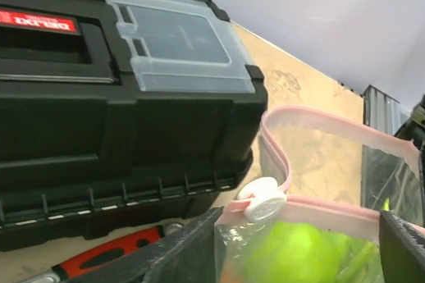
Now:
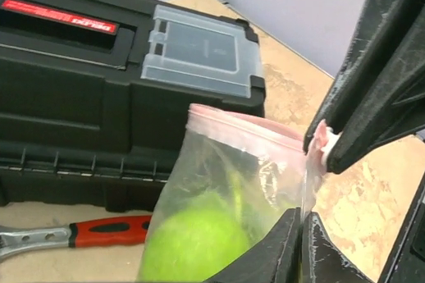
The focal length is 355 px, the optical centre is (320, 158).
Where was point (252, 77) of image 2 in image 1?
[247, 67]
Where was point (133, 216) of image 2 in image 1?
[121, 237]
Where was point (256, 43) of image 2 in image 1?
[228, 22]
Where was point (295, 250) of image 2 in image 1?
on the gripper
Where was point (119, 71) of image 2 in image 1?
[114, 86]
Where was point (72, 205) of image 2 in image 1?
[40, 244]
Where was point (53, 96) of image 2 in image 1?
[38, 131]
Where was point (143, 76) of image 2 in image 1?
[143, 88]
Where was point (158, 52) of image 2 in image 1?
[142, 52]
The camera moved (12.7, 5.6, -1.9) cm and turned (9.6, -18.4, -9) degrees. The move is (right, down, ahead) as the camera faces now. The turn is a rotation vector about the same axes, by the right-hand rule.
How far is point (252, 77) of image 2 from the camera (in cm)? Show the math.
Same point in image 1: (247, 67)
Lens distortion: small
Corrected for the turn = (247, 67) rotated by (-9.6, 18.4, 9) degrees = (372, 128)
Shift in x = 372 - 252 = 120 px
Pixels from centre = 372 - 320 = 52 px
Depth = (focal length · move right - pixels from centre · move ahead) / shift = (355 · 12.7 - 52 · (-1.9)) / 120 = (4508.5 - (-98.8)) / 120 = 4607.3 / 120 = 38.4 cm
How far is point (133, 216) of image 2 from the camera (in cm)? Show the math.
Same point in image 1: (121, 237)
Lens distortion: small
Corrected for the turn = (121, 237) rotated by (-9.6, 18.4, 9) degrees = (233, 267)
Shift in x = 233 - 133 = 100 px
Pixels from centre = 233 - 320 = -87 px
Depth = (focal length · move right - pixels from centre · move ahead) / shift = (355 · 12.7 - (-87) · (-1.9)) / 100 = (4508.5 - 165.3) / 100 = 4343.2 / 100 = 43.4 cm
